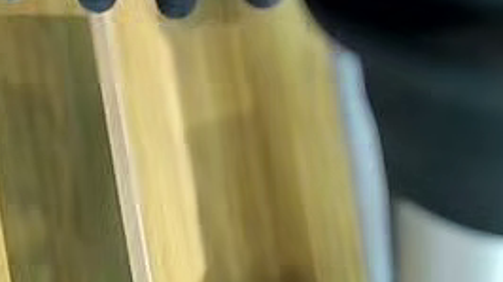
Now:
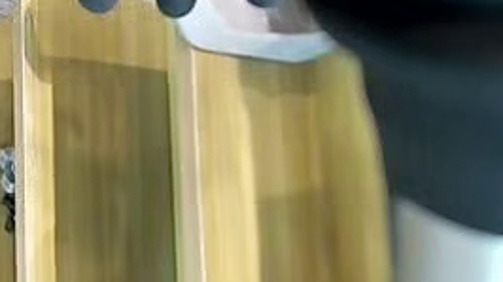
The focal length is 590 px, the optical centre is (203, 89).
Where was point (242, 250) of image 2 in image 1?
[180, 182]
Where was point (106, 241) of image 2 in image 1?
[51, 194]
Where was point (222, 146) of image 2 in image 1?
[146, 84]
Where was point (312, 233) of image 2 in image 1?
[252, 158]
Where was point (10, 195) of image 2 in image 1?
out of view
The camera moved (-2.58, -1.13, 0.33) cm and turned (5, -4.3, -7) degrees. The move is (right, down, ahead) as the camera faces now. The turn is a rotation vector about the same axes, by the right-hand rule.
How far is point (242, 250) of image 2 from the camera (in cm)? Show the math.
In image 1: (180, 182)
Lens distortion: small
Corrected for the turn = (180, 182) rotated by (-5, 4.3, 7) degrees = (210, 235)
Disparity in x = 210 - 242 = -32 px
Pixels from centre = 210 - 203 = 7 px
Depth = (focal length × move right - pixels from centre × move ahead) / disparity = (590 × (-2.58) - 7 × 0.33) / (-32) = (-1522.2 - 2.31) / (-32) = -1524.51 / (-32) = 47.6 cm
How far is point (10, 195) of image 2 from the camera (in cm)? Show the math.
In image 1: out of view, so can't triangulate
Depth ≈ 72.1 cm
